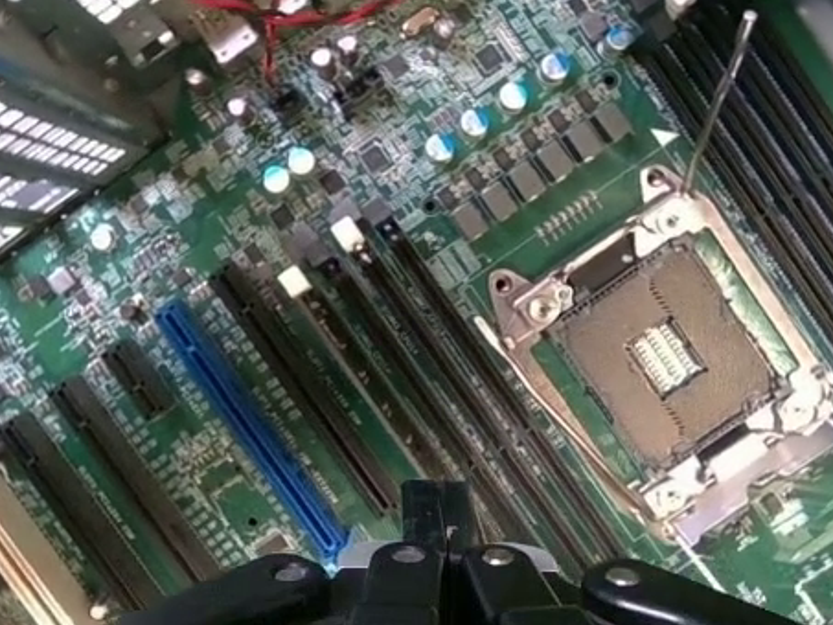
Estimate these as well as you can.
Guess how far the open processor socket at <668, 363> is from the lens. ~222mm
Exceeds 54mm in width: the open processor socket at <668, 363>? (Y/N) Y
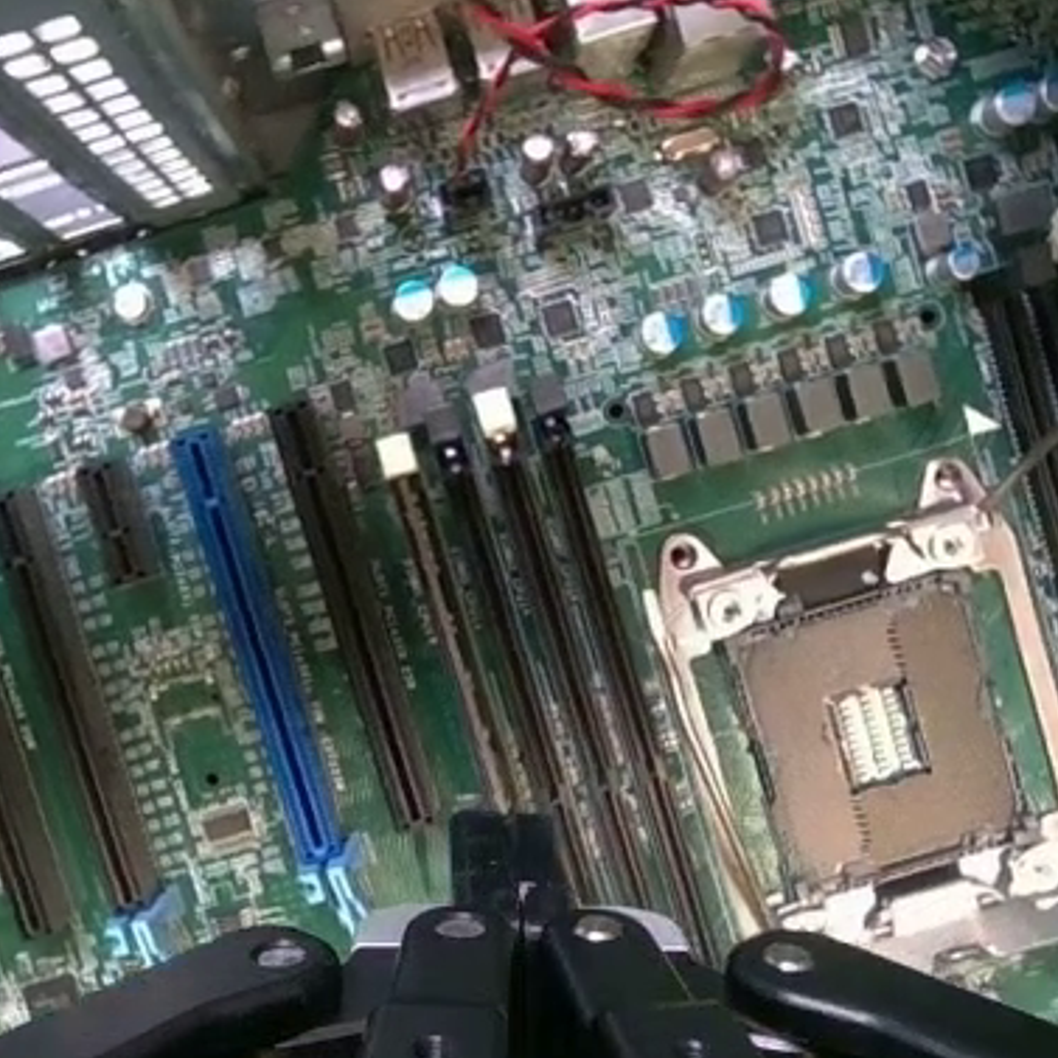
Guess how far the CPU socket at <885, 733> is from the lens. ~227mm
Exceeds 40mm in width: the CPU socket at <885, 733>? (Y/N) Y
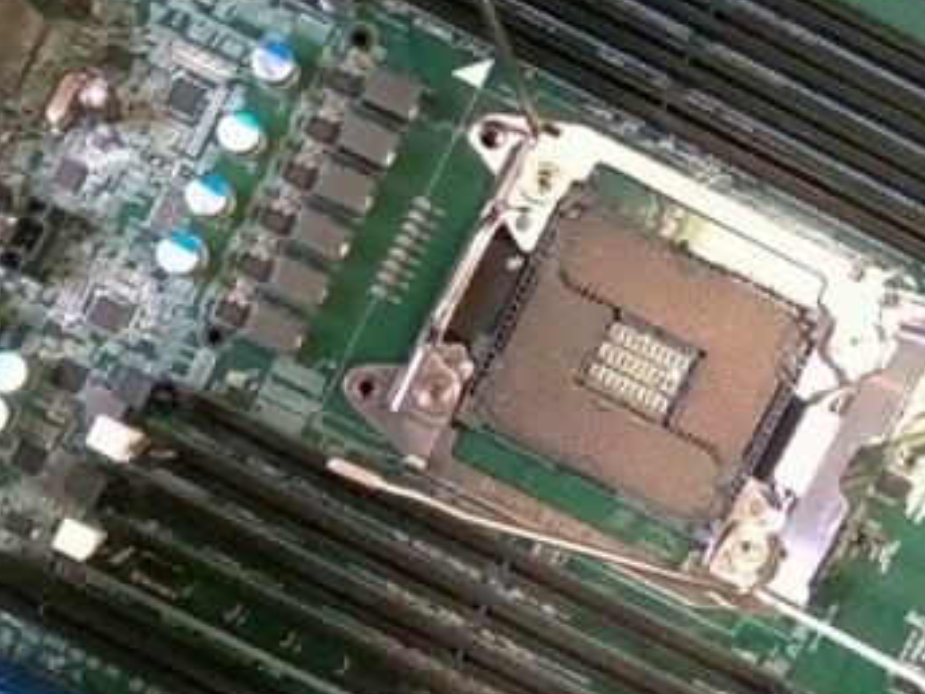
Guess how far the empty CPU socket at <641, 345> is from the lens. ~213mm
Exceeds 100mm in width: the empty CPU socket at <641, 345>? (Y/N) N
